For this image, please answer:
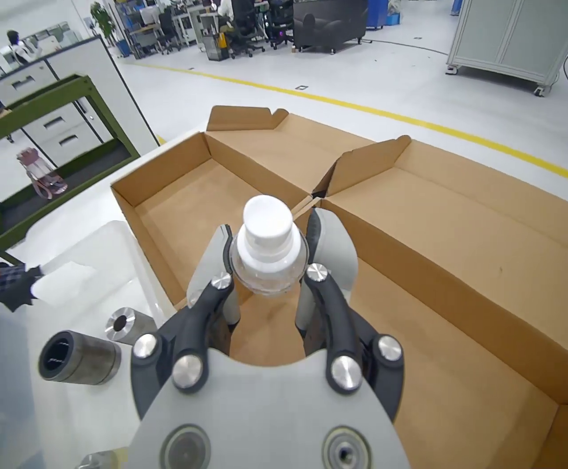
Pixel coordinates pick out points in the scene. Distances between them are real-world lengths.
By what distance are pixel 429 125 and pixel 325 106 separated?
34.69 inches

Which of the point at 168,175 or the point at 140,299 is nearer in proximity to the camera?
the point at 140,299

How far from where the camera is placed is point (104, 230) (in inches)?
10.82

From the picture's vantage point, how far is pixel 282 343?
9.55 inches

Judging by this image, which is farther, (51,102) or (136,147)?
(136,147)

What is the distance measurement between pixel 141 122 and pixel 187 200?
1.80 metres

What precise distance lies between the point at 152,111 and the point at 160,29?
3525 mm

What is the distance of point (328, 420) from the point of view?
1.91 inches

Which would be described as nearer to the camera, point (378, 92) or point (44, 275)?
point (44, 275)

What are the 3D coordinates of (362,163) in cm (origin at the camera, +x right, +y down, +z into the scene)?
(12.7, -9.0, 30.3)

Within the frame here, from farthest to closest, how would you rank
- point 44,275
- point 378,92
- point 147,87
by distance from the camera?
1. point 147,87
2. point 378,92
3. point 44,275

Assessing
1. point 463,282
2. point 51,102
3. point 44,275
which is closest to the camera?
point 463,282

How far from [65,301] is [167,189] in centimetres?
26.1

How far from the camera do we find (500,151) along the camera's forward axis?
1226 mm

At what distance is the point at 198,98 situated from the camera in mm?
2611

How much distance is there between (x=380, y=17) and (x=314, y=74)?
249.6 centimetres

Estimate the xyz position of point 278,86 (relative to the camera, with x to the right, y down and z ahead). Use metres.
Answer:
(0.052, -1.628, 2.436)

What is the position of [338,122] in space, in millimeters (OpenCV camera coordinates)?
(522, -839, 1695)

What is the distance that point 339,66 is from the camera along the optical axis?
2.62 m

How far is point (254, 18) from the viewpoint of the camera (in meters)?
3.41

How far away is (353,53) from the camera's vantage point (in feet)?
9.67

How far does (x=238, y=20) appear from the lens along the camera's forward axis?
3247 mm

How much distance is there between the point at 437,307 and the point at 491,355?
68 mm
